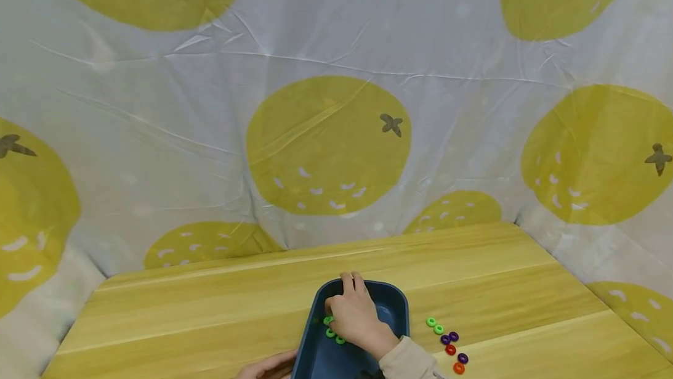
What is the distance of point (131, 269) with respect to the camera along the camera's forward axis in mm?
653

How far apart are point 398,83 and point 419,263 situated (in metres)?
0.44

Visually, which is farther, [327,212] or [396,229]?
[396,229]

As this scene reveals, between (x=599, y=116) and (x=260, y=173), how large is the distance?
2.249 ft

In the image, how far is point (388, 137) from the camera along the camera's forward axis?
1.895 feet

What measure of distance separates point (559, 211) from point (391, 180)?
1.394 ft

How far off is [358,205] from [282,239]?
0.20 metres

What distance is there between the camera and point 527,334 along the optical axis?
1.650ft

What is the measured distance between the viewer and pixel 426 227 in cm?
74.7

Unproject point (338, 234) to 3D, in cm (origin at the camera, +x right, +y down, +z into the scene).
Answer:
(0.5, 12.1, 70.5)

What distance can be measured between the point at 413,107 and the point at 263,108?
10.86 inches

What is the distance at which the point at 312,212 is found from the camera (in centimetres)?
64.4

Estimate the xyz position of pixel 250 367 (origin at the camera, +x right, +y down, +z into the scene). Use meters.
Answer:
(-0.121, 0.280, 0.420)

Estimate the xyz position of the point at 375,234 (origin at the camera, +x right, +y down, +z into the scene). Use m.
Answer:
(0.100, 0.127, 0.734)

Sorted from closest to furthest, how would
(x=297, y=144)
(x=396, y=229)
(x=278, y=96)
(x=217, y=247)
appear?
(x=278, y=96)
(x=297, y=144)
(x=217, y=247)
(x=396, y=229)

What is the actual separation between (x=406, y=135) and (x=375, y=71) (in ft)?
0.51

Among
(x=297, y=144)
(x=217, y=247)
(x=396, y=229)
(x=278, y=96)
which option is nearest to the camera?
(x=278, y=96)

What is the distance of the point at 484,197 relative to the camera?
0.73 meters

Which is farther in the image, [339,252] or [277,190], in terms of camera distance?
[339,252]

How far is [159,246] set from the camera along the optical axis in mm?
634

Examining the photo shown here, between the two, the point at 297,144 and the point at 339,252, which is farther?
the point at 339,252

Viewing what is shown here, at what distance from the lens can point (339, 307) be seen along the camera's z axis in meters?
0.45

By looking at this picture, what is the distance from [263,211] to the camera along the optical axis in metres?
0.63
